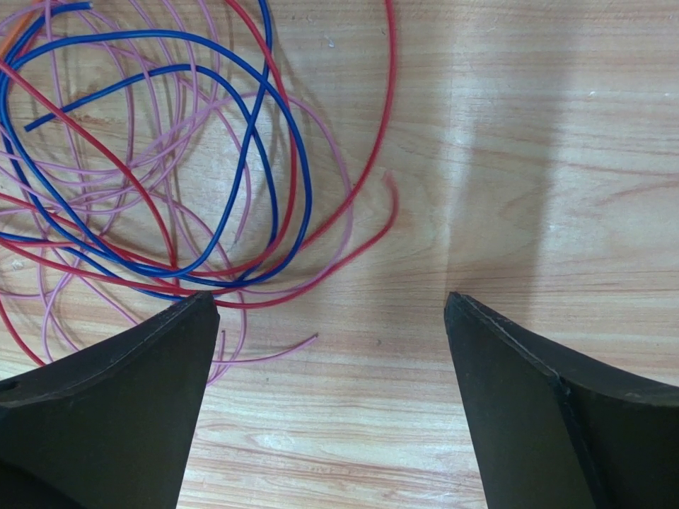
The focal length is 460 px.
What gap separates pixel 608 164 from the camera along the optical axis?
13.0 centimetres

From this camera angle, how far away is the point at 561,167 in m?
0.13

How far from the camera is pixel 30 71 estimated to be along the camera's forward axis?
14.4 cm

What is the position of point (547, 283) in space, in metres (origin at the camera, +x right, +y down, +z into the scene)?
(0.066, 0.009, 0.145)

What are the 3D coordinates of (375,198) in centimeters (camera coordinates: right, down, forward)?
(1.1, -1.8, 14.3)

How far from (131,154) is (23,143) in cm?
4.0

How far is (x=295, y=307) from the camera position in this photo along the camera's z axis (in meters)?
0.16

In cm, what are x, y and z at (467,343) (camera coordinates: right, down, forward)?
(3.7, 2.5, 13.1)

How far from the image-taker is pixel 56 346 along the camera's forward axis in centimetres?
18.3

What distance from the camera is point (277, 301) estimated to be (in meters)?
0.16

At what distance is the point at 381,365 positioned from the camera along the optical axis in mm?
165

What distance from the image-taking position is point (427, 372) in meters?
0.16

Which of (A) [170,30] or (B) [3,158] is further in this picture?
(B) [3,158]

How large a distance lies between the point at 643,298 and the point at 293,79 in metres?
0.13

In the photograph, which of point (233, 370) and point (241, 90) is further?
point (233, 370)

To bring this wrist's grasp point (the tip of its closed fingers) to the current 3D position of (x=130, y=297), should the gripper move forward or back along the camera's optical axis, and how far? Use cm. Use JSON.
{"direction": "forward", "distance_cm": 2.0}

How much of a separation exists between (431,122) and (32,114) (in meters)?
0.13

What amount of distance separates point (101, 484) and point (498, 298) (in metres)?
0.12

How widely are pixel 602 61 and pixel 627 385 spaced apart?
9.0 cm

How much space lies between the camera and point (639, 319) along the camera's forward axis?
145 millimetres

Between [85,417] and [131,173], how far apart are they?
0.10 meters

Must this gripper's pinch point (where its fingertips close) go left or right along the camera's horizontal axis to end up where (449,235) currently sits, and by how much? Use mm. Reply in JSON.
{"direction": "right", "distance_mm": 37}

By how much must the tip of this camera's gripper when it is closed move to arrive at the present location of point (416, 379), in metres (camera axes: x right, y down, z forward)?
(0.030, 0.028, 0.015)

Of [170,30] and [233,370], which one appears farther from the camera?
[233,370]

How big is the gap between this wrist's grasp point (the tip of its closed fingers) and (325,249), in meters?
0.02
